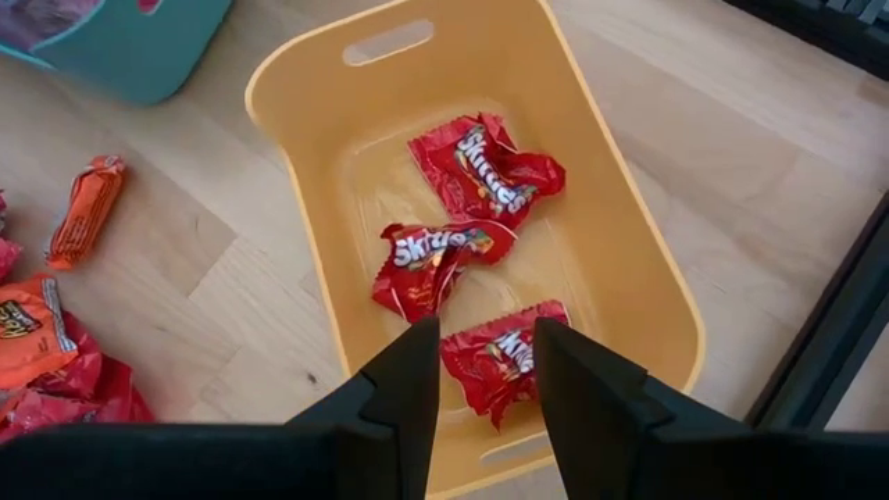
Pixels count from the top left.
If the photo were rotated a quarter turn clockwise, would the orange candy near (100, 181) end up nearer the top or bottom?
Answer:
top
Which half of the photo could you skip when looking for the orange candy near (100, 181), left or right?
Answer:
right
